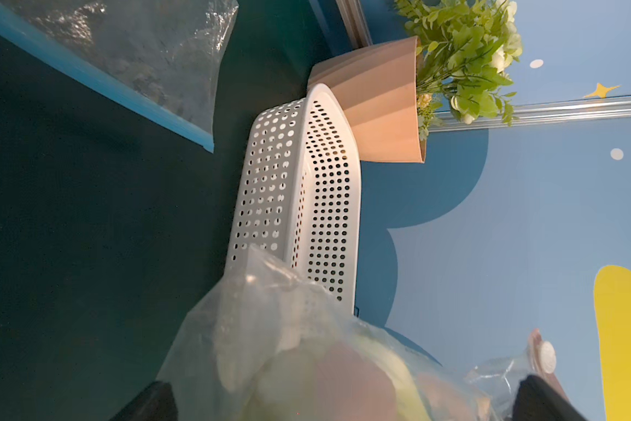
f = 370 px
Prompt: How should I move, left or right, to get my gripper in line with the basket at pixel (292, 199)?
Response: left

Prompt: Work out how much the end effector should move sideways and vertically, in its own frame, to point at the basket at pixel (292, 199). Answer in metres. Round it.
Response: left by 0.05 metres; down by 0.08 metres

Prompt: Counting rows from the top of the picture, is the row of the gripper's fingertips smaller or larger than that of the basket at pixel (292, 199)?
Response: larger

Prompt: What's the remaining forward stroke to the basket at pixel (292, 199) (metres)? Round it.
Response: 0.23 metres

